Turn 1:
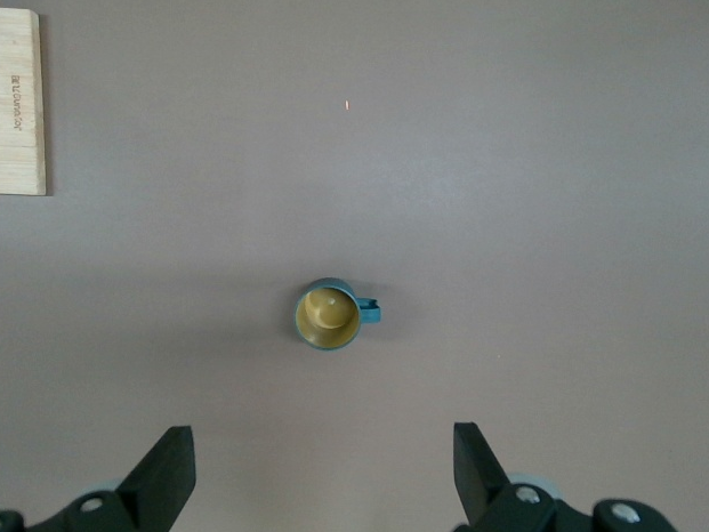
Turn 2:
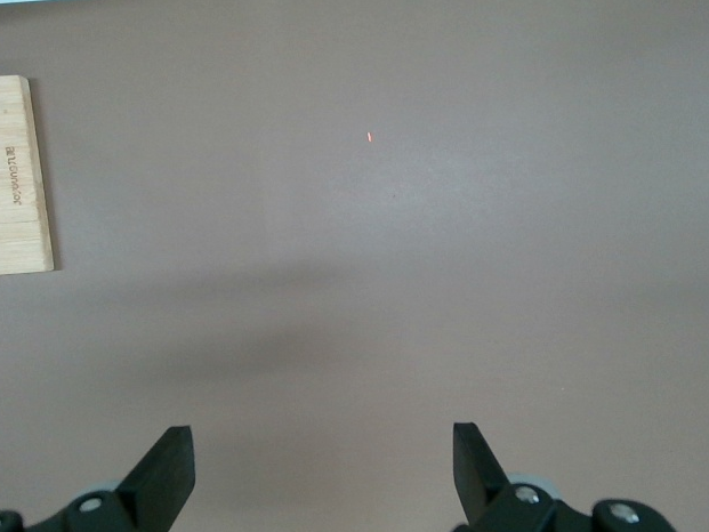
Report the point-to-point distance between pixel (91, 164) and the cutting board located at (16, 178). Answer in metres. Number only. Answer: 0.089
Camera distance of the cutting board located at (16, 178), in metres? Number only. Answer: 0.538
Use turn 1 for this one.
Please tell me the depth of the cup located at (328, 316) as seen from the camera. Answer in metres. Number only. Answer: 0.628
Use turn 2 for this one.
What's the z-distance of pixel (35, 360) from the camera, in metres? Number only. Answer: 0.573
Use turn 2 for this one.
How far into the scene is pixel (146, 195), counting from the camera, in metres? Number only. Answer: 0.555
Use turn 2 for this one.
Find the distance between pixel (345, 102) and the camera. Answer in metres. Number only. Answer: 0.546
